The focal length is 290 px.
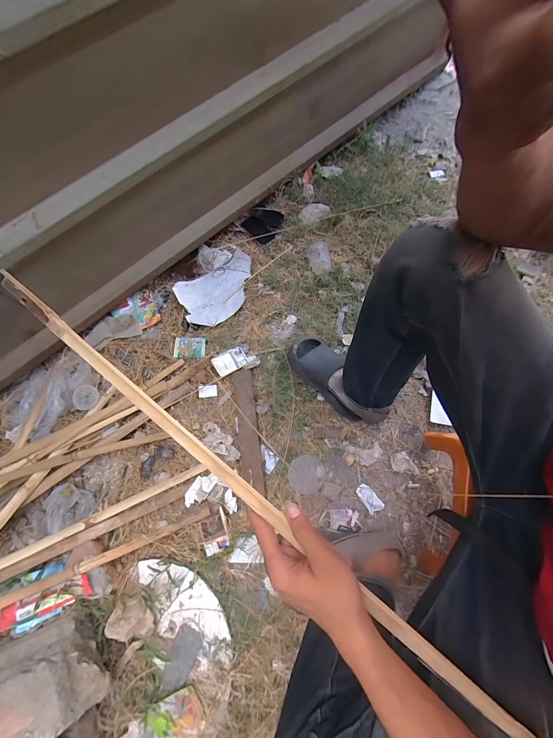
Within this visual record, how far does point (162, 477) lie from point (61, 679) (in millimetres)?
375

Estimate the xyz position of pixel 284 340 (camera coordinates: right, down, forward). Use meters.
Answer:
(0.024, -0.085, 0.881)

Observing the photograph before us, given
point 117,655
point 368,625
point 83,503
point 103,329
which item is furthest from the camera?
point 103,329

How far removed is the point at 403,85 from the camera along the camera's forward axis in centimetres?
112.0

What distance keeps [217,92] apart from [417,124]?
0.87 meters

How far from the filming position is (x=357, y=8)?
78.1 cm

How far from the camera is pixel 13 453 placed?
0.74 m

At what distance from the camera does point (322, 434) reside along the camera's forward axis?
79.7cm

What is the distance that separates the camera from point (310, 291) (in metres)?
0.91

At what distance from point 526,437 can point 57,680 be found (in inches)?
33.75

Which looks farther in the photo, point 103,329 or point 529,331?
point 103,329

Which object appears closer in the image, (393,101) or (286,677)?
(286,677)

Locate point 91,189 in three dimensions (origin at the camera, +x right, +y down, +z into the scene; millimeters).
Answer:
(-427, -416, 676)

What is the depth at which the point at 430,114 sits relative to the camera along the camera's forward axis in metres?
1.20

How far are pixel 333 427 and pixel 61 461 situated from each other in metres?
0.70

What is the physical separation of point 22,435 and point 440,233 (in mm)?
1072

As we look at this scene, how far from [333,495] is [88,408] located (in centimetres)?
71.2

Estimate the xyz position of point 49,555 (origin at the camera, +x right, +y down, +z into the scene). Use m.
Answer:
(-0.524, 0.431, 0.676)

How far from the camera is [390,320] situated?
43.6 centimetres

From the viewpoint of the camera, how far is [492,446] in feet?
1.33

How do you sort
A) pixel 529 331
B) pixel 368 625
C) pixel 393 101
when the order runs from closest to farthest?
pixel 368 625 < pixel 529 331 < pixel 393 101

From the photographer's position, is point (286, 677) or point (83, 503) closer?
point (286, 677)

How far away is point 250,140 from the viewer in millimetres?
902
